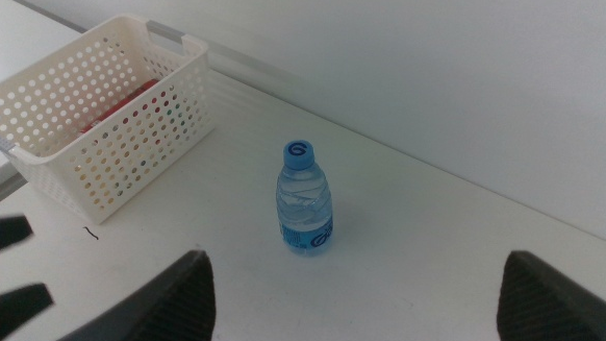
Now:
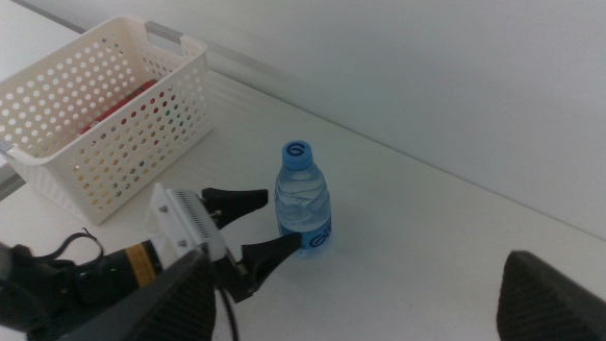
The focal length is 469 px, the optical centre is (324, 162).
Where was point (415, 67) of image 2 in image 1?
[417, 67]
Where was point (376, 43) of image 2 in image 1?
[377, 43]
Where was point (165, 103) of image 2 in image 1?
[166, 103]
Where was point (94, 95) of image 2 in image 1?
[95, 94]
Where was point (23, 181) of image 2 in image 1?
[24, 181]
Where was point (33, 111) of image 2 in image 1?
[35, 110]
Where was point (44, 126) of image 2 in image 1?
[45, 125]
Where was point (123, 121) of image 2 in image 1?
[125, 120]
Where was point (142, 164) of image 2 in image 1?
[143, 163]
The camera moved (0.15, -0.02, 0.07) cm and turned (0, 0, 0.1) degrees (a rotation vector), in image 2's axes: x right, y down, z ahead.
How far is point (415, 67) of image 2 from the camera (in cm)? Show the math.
In image 1: (417, 67)
Lens distortion: small
Corrected for the turn = (417, 67) rotated by (0, 0, -0.1) degrees = (417, 67)
Shift in x = 417 - 415 = 2 px, too small to triangulate
Estimated depth ≈ 60.5 cm
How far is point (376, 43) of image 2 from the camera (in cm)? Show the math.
In image 1: (377, 43)
Lens distortion: small
Corrected for the turn = (377, 43) rotated by (0, 0, -0.1) degrees = (377, 43)
Shift in x = 377 - 376 = 1 px, too small to triangulate
Estimated depth ≈ 61.6 cm
